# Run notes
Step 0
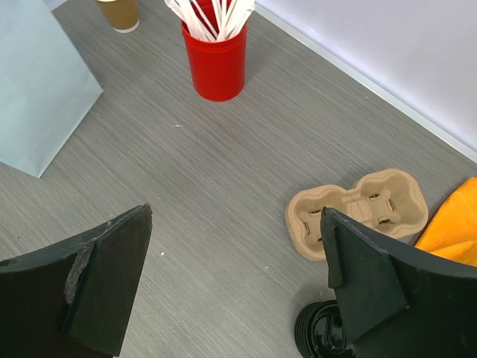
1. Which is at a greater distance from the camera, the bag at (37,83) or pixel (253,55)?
pixel (253,55)
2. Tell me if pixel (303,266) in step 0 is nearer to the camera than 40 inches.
yes
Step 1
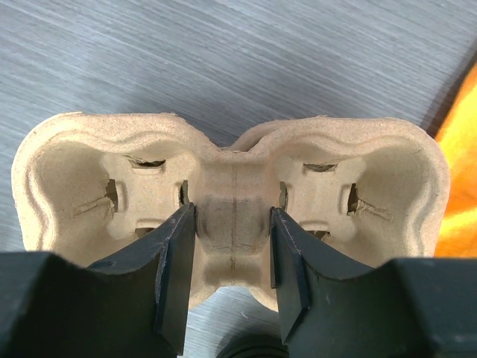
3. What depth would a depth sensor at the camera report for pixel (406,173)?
6.0 inches
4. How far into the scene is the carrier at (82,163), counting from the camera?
6.3 inches
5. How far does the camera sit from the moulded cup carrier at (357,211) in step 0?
17.4 inches
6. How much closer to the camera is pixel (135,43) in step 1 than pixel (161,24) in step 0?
16.7 inches
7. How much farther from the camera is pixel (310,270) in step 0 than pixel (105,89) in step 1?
9.7 inches
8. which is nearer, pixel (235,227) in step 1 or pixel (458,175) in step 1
pixel (235,227) in step 1
